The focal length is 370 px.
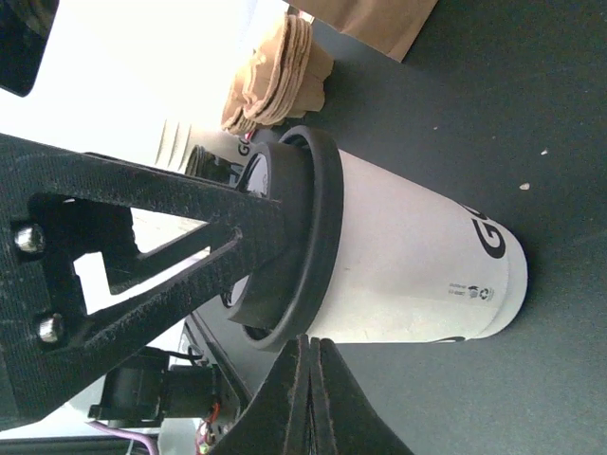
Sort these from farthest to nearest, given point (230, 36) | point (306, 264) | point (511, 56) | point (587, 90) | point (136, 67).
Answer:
point (230, 36) > point (136, 67) > point (511, 56) > point (587, 90) > point (306, 264)

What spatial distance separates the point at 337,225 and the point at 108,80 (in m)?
0.743

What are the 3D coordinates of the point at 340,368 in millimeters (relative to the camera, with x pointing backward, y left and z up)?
(-76, -8, -29)

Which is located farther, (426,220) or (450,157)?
(450,157)

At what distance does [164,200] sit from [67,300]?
0.035 meters

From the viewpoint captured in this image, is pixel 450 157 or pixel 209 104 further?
pixel 209 104

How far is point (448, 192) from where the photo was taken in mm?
220

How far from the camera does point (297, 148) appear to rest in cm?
13.9

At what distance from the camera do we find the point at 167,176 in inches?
3.81

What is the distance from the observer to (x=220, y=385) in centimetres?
46.4

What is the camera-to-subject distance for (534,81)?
184 mm

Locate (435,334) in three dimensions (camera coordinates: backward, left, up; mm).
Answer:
(-153, -56, -44)

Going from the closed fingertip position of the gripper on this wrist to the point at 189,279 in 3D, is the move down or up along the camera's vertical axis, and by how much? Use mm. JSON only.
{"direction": "up", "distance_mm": 19}

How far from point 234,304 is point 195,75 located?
0.742 metres

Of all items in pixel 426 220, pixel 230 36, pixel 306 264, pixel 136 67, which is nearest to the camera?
pixel 306 264

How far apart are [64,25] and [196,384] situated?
0.664m

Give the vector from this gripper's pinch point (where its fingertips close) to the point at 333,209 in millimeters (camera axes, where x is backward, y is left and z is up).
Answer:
(-20, -8, 39)

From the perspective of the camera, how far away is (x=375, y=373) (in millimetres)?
243

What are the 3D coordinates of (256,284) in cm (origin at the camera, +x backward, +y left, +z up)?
(-11.5, 1.3, -1.7)

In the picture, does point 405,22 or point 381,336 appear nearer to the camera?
point 381,336

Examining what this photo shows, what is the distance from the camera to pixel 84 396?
1.246 ft

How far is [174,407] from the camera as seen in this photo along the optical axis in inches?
17.37

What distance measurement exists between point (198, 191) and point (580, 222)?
0.153m

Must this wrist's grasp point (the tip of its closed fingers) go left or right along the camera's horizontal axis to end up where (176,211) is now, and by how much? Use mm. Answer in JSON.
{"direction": "left", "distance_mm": 35}

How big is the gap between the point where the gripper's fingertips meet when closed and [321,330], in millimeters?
33

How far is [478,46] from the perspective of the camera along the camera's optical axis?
0.731ft

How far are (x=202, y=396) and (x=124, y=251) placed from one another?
1.150 ft
